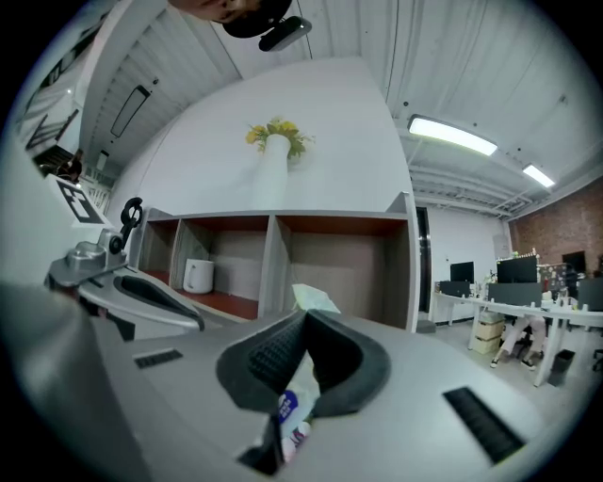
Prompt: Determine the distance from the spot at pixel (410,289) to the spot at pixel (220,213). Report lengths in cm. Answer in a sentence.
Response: The distance from the spot at pixel (410,289) to the spot at pixel (220,213) is 40.3 cm.

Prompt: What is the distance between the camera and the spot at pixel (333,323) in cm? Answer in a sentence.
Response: From the lens, the spot at pixel (333,323) is about 8.6 cm away.

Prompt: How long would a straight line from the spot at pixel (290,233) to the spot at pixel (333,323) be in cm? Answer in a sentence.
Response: The distance from the spot at pixel (290,233) to the spot at pixel (333,323) is 29.0 cm.

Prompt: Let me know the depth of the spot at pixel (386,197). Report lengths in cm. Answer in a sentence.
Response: The depth of the spot at pixel (386,197) is 35.3 cm.

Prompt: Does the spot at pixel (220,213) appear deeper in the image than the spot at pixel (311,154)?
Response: No

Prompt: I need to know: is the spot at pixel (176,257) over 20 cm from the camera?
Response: Yes

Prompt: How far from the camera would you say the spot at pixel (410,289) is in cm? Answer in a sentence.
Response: The camera is separated from the spot at pixel (410,289) by 19.0 cm.

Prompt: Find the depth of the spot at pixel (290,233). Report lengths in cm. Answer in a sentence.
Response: The distance from the camera to the spot at pixel (290,233) is 36.1 cm.

